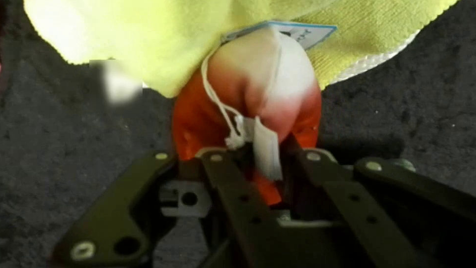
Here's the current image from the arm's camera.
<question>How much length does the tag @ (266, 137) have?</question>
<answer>Around 20 mm</answer>
